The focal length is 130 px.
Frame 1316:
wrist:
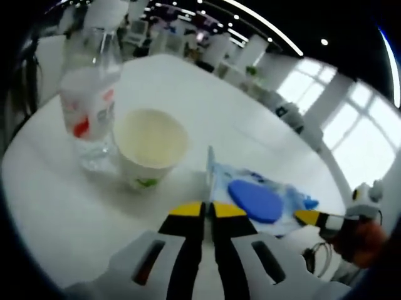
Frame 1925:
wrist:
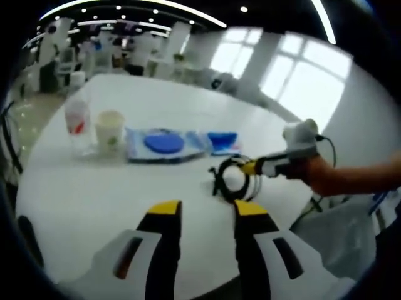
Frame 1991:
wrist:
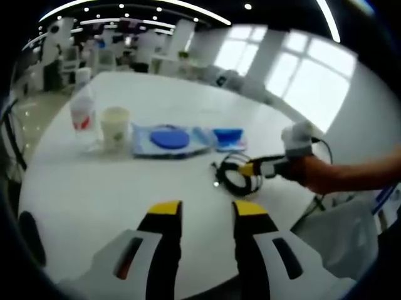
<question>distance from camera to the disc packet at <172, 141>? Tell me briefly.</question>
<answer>The disc packet at <172, 141> sits about 33.0 cm away.</answer>
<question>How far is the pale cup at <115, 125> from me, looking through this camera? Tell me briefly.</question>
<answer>It's roughly 20.5 cm from the lens.</answer>
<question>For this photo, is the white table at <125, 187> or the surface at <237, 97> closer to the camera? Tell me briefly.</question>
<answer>The white table at <125, 187> is closer to the camera.</answer>
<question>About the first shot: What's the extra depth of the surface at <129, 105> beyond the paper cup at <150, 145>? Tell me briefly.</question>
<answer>Something like 11.4 cm.</answer>
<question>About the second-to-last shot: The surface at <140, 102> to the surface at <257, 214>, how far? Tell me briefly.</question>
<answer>Somewhere around 56.1 cm.</answer>
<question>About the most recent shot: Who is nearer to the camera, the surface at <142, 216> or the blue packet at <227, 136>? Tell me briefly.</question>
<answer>The nearer one is the surface at <142, 216>.</answer>
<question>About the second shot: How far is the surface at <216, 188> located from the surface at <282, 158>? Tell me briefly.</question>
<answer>Looks like 16.1 cm.</answer>
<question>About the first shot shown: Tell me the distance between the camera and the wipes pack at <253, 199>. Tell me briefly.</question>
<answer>16.8 cm from the camera.</answer>
